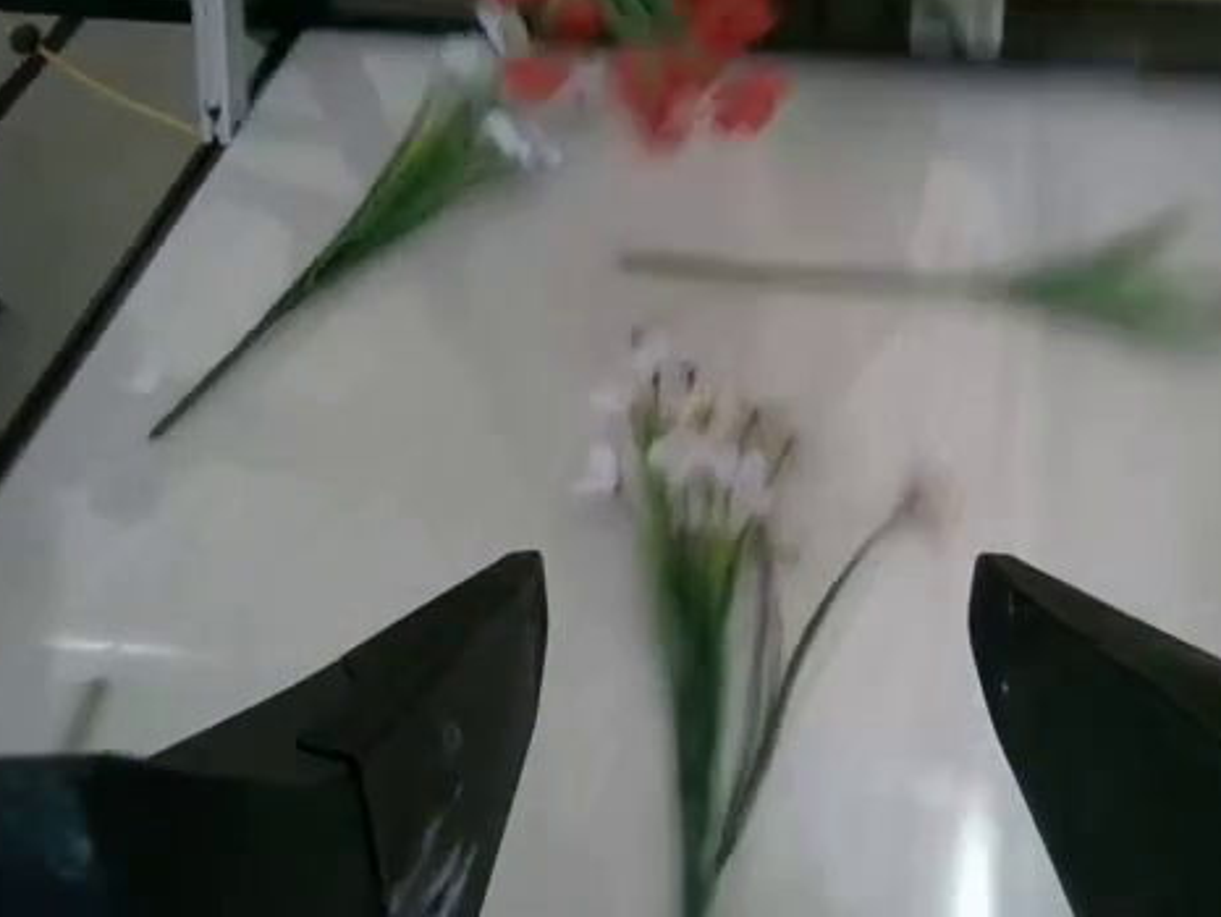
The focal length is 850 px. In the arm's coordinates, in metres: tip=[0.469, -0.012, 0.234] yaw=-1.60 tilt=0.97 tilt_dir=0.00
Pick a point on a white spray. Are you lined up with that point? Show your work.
White spray: at (679, 472)
Where the gripper would land if lowered vertically: (741, 869)
Error right in the picture ≈ -0.020 m
Error up in the picture ≈ 0.130 m
Picture right, in the arm's axes = (cos(yaw), sin(yaw)) = (cos(-1.60), sin(-1.60)) = (-0.029, -1.000)
Picture up, in the arm's axes = (-sin(yaw), cos(yaw)) = (1.000, -0.029)
Move = error right × picture right + error up × picture up = -0.020 × (-0.029, -1.000) + 0.130 × (1.000, -0.029) = (0.131, 0.016) m
New position = tip + move = (0.469, -0.012) + (0.131, 0.016) = (0.600, 0.004) m
Length of the move = √(0.131² + 0.016²) = 0.132 m
Lined up (within 0.02 m)? 0.132 ≥ 0.02, so no
